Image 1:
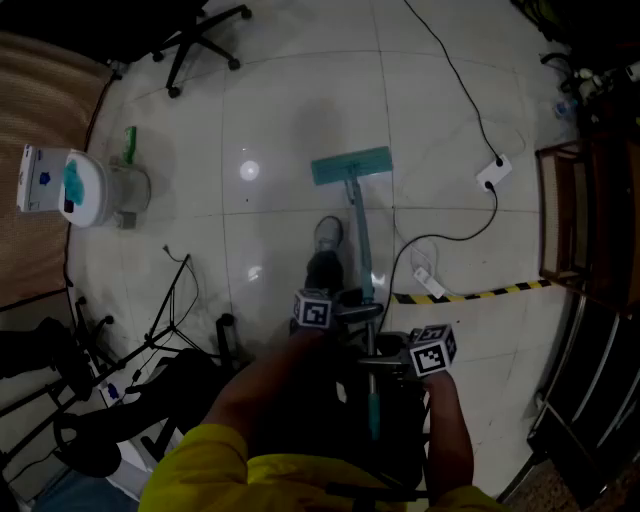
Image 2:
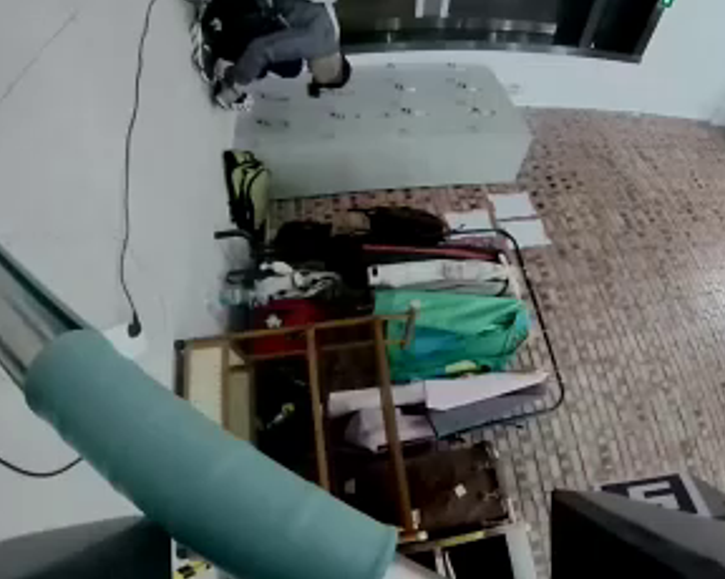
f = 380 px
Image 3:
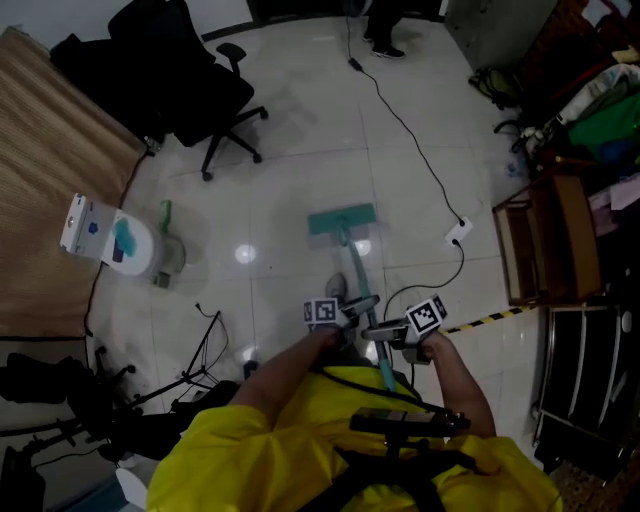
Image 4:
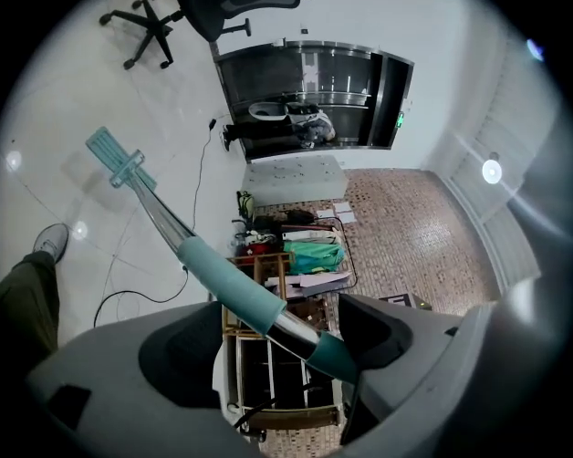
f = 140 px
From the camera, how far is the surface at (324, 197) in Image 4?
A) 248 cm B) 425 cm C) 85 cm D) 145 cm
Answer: A
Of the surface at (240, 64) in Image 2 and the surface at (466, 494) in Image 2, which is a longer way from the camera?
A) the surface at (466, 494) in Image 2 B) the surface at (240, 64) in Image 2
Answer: B
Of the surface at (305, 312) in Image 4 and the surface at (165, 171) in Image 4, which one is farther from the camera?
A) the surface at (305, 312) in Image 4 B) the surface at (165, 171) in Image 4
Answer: A
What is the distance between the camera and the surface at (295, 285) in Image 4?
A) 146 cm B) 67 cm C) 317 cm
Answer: A
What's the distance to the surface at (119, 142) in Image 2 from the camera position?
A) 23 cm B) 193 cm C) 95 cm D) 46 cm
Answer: C
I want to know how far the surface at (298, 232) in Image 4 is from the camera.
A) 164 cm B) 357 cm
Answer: A
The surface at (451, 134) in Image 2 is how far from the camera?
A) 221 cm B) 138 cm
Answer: A
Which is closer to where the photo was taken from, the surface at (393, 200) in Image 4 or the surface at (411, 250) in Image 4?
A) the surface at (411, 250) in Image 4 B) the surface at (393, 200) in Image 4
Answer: A
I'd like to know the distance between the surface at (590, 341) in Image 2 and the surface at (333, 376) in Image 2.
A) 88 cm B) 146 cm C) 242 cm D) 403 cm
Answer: B
